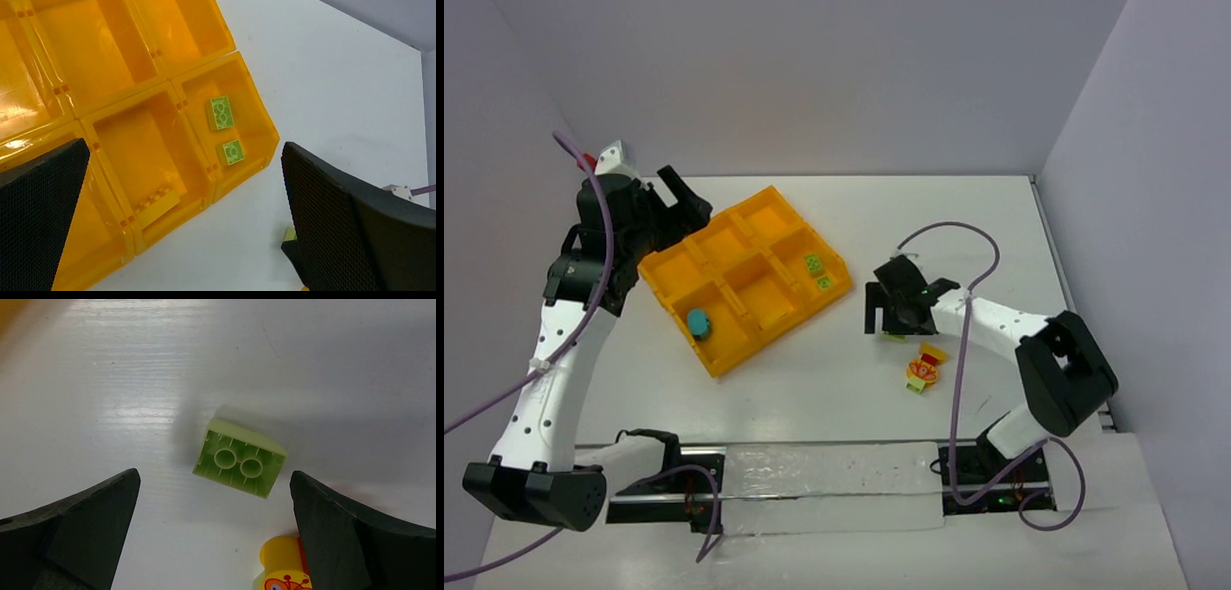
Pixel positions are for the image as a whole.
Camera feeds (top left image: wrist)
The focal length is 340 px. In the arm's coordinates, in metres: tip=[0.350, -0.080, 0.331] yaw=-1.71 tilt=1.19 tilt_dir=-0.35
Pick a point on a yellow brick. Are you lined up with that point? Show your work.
Yellow brick: pixel (154, 208)
Going straight down, the gripper lands at: (71, 175)
Error right in the picture ≈ 0.100 m
Error up in the picture ≈ -0.037 m
Picture right, in the arm's axes = (cos(yaw), sin(yaw)) = (cos(-1.71), sin(-1.71)) = (-0.139, -0.990)
Picture up, in the arm's axes = (-sin(yaw), cos(yaw)) = (0.990, -0.139)
Move = error right × picture right + error up × picture up = 0.100 × (-0.139, -0.990) + (-0.037) × (0.990, -0.139) = (-0.051, -0.094) m
New position = tip + move = (0.350, -0.080) + (-0.051, -0.094) = (0.299, -0.174) m
Distance to move = √((-0.051)² + (-0.094)²) = 0.107 m
Lined up (within 0.02 m)? 0.107 ≥ 0.02, so no
